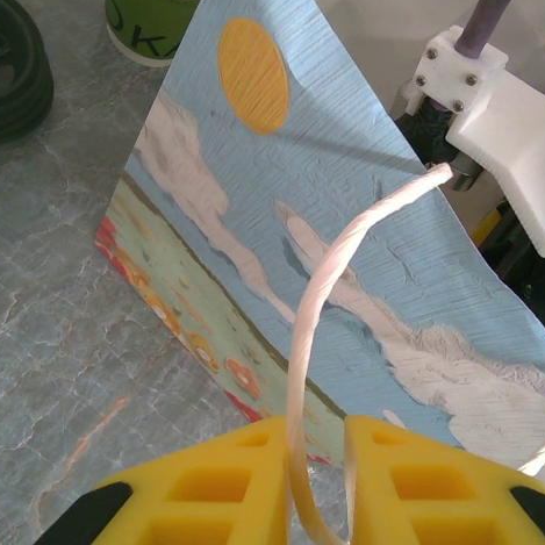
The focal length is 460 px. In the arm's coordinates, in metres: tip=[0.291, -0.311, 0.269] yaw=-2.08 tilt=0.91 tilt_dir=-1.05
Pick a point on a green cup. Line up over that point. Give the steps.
Green cup: pixel (148, 19)
Spot straight below the gripper: (112, 415)
Error right in the image: about -0.017 m (as if seen from straight overhead; perspective puts the point's pixel right of the landing spot)
Error up in the image: about 0.265 m
Image right, in the arm's axes = (cos(yaw), sin(yaw)) = (cos(-2.08), sin(-2.08)) = (-0.487, -0.873)
Image up, in the arm's axes = (-sin(yaw), cos(yaw)) = (0.873, -0.487)
Move = error right * image right + error up * image up = -0.017 * (-0.487, -0.873) + 0.265 * (0.873, -0.487) = (0.240, -0.114) m
Target = tip + move = (0.291, -0.311) + (0.240, -0.114) = (0.531, -0.425) m
Distance to move = sqrt(0.240^2 + (-0.114)^2) = 0.266 m
Lined up to begin with (within 0.02 m)? 0.266 >= 0.02, so no
